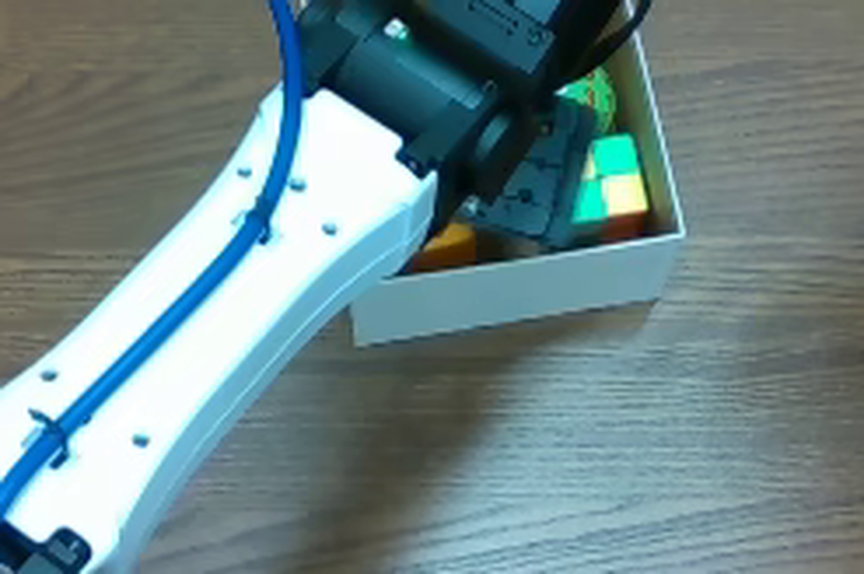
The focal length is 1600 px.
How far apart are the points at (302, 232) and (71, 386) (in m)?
0.09
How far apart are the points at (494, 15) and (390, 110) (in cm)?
9.0
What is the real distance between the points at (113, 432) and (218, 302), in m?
0.05
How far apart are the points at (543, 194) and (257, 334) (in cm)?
26.3
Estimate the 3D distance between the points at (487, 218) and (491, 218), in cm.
0.2
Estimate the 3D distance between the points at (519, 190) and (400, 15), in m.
0.19
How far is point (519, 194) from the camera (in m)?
0.72
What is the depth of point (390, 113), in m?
0.52
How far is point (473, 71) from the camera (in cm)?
53.7
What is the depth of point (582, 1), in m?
0.61
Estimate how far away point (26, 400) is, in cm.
45.8
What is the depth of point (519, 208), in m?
0.72
